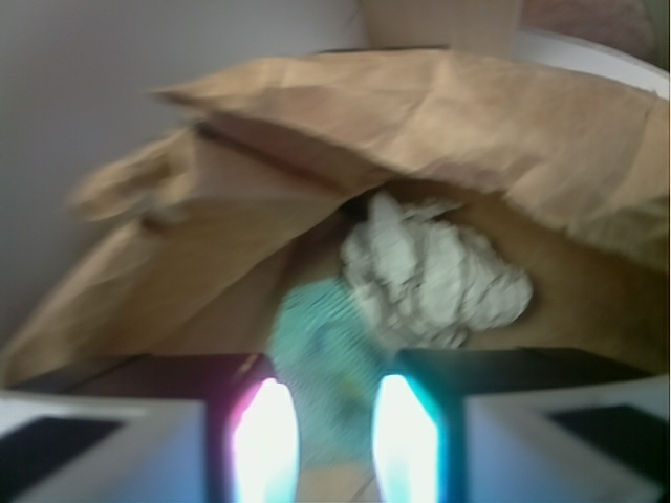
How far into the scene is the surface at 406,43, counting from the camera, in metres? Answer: Around 0.172 metres
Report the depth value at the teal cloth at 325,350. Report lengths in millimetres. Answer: Around 130 millimetres
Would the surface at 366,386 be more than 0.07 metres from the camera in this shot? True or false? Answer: True
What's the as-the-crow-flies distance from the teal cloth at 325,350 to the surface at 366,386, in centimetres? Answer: Around 2.0 centimetres
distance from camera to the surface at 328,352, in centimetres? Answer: Around 13.0 centimetres
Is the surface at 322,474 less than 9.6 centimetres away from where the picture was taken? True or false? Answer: False
